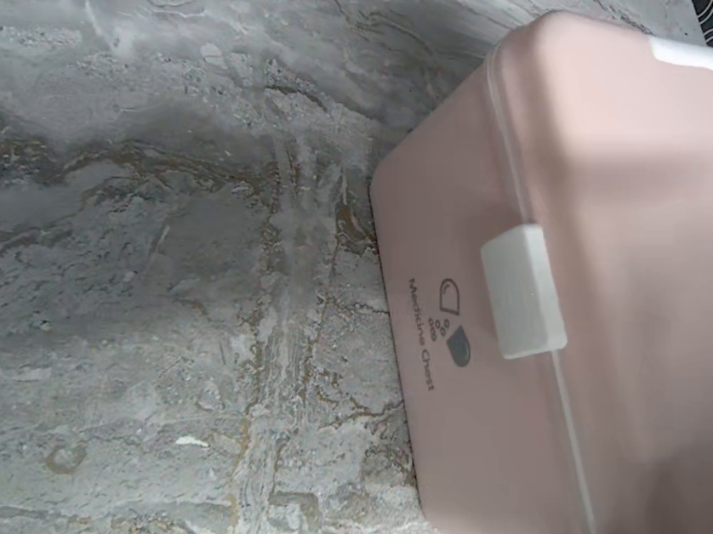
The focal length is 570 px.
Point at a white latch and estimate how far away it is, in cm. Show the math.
Location: (527, 316)
Endpoints: (507, 231), (536, 354)
Apparent size = sqrt((536 - 507)^2 + (354 - 231)^2) = 126 px
Real size: about 4.6 cm
Distance from the camera = focal length * real size / apparent size = 570 * 4.6 / 126 = 20.8 cm
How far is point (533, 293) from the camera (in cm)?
21.9
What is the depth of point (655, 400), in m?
0.207
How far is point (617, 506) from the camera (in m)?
0.198
